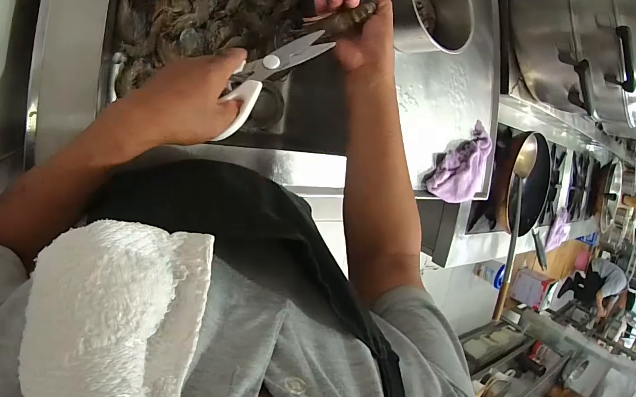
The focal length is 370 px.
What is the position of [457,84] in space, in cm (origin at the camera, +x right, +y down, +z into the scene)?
(29.4, -21.5, 68.0)

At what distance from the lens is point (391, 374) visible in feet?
0.748

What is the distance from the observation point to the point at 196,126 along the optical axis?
0.300 meters

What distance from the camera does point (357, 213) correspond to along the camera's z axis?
403 mm

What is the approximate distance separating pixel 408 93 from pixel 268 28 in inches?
13.27

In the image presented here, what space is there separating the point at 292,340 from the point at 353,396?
2.05 inches

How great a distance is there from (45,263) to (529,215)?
1.138m

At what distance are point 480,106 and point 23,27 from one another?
85.7cm

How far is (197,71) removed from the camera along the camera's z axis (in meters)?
0.298

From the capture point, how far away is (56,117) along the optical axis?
34.6cm

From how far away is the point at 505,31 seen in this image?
0.712 m

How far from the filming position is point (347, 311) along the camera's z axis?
0.826 feet

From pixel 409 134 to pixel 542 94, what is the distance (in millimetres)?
460

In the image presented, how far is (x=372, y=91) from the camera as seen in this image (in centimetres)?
38.8

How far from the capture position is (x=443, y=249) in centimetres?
91.9

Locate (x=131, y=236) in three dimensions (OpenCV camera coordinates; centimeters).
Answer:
(-9.1, 2.0, 16.4)

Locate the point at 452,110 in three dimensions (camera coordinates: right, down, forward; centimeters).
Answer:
(27.4, -16.1, 67.9)

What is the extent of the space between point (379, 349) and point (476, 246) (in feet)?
2.714
